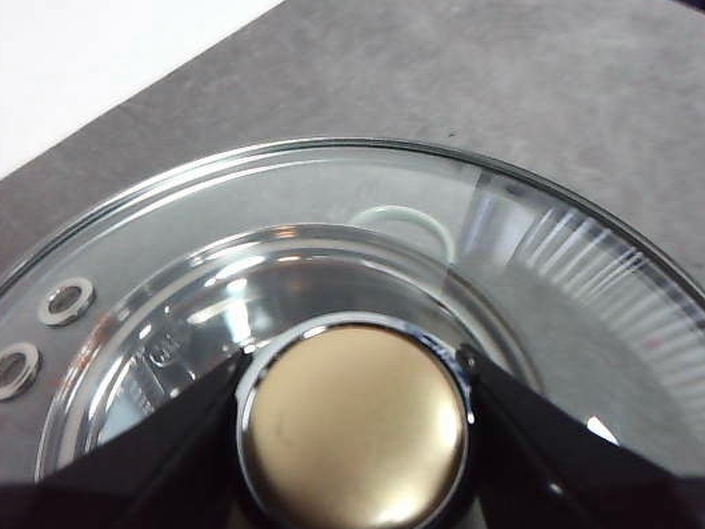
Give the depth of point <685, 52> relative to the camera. 671 mm
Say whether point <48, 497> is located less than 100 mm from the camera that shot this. Yes
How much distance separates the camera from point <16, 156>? 553 mm
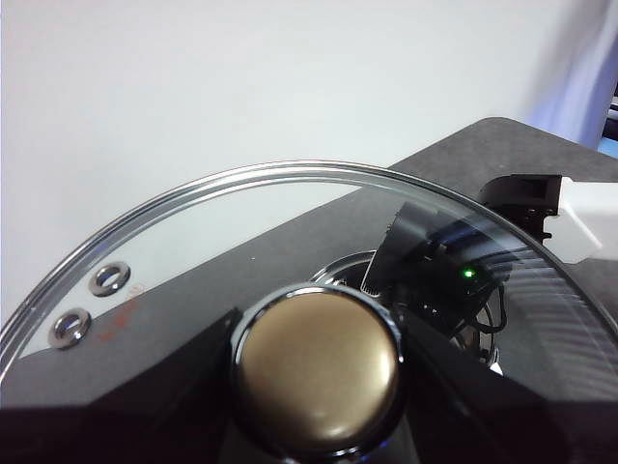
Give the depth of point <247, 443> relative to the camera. 104 mm
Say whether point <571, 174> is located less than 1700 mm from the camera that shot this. Yes
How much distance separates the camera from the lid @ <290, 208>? 716 mm
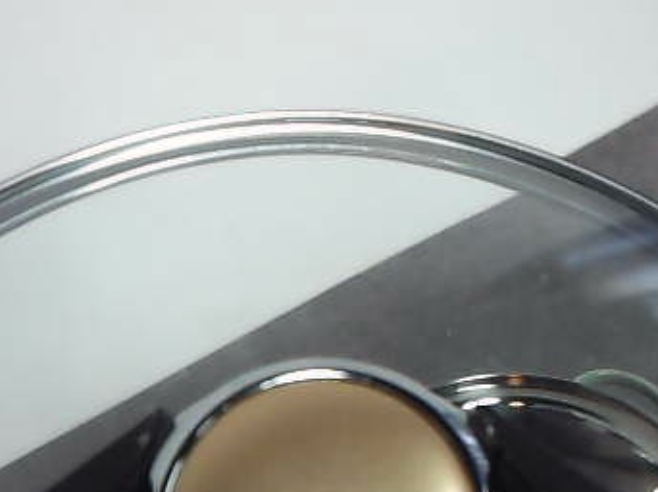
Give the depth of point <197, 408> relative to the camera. 105 mm
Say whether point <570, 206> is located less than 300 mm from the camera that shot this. Yes
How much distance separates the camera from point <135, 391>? 815 mm
